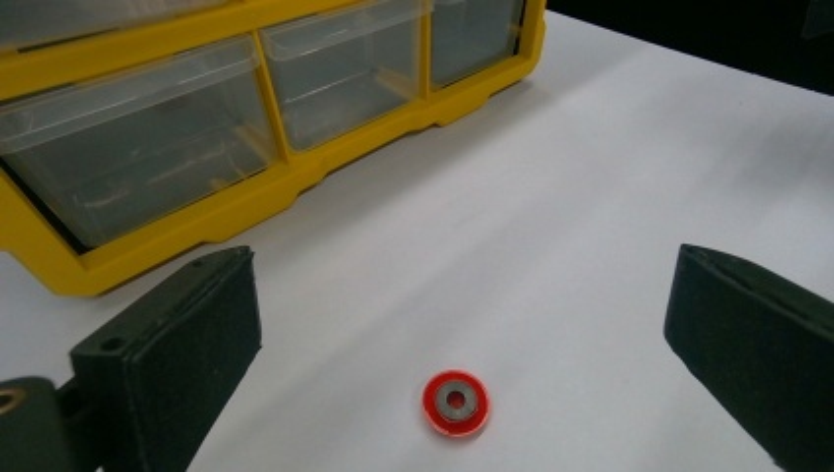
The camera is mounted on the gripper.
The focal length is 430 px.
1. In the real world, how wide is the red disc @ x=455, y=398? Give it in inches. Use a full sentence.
The estimated width of the red disc @ x=455, y=398 is 1.1 in.
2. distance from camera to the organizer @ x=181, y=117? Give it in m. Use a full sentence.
Measured from the camera, the organizer @ x=181, y=117 is 0.215 m away.
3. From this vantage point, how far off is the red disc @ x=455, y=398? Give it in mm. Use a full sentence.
The red disc @ x=455, y=398 is at a depth of 188 mm.
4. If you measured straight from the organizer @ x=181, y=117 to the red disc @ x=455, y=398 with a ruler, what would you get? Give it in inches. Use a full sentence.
The segment joining the organizer @ x=181, y=117 and the red disc @ x=455, y=398 has a length of 7.5 in.
